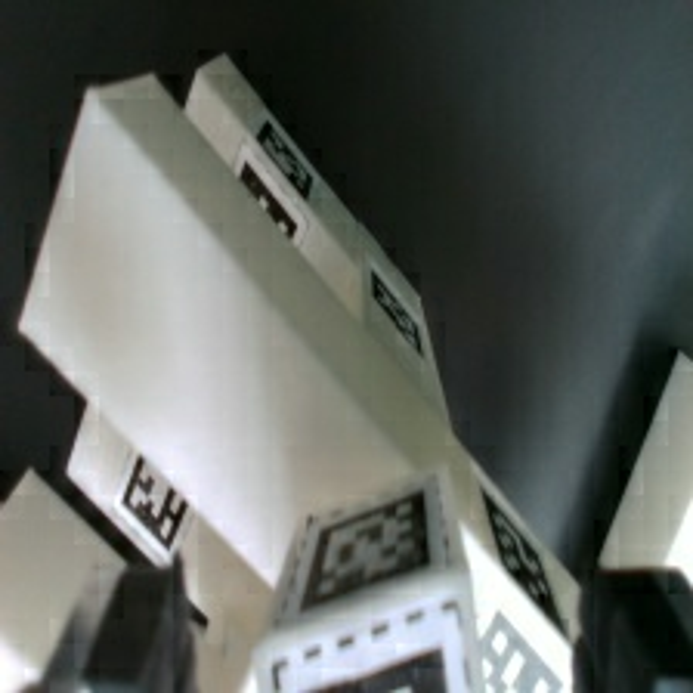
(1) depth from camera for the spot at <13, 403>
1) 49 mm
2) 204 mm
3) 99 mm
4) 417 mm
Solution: 2
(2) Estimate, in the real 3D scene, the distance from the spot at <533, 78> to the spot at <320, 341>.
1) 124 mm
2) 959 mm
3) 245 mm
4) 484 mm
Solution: 1
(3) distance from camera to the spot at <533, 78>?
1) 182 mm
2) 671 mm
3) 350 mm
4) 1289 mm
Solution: 1
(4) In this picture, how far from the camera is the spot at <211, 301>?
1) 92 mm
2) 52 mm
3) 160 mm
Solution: 1
